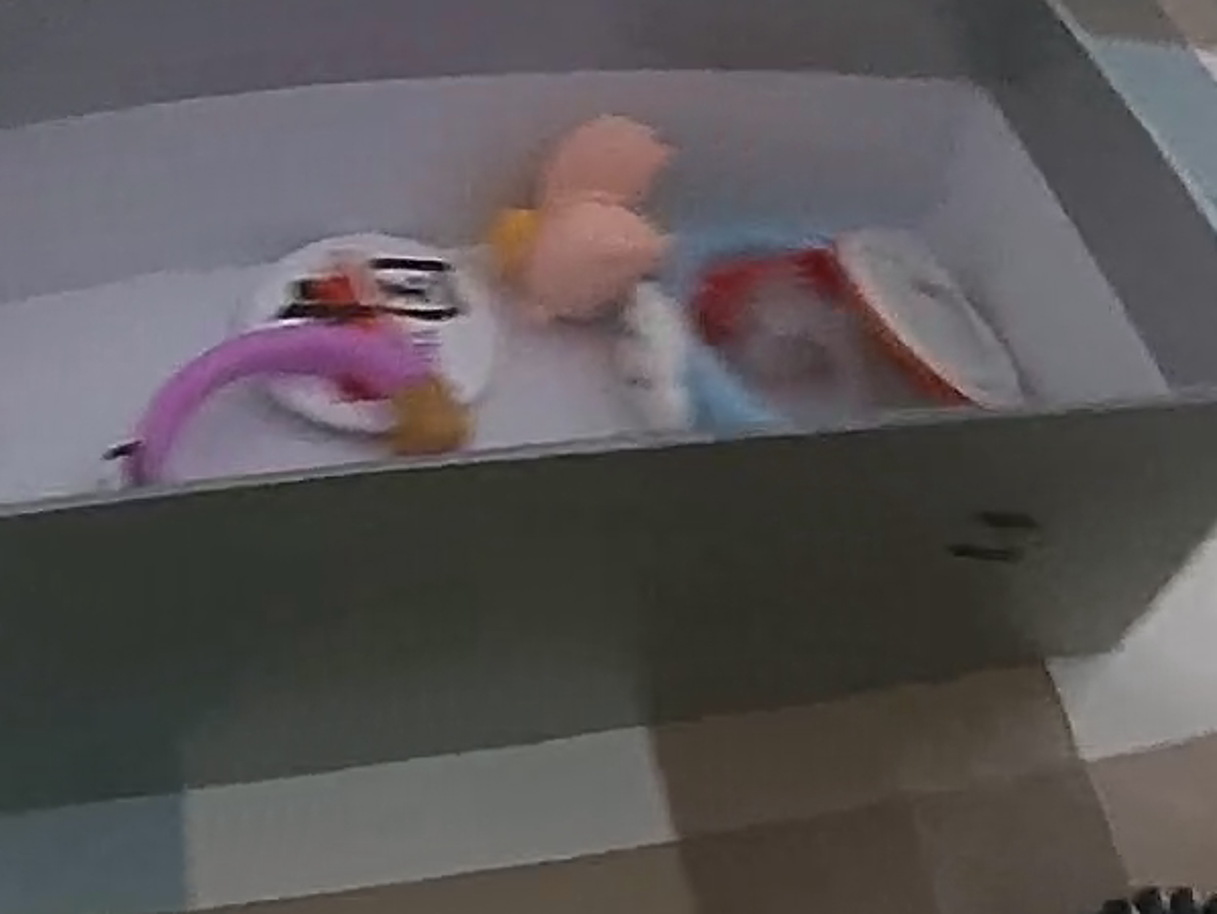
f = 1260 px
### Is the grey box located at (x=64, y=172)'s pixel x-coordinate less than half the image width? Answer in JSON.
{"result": "yes"}

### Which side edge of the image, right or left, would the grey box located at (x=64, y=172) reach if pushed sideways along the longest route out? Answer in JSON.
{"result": "right"}

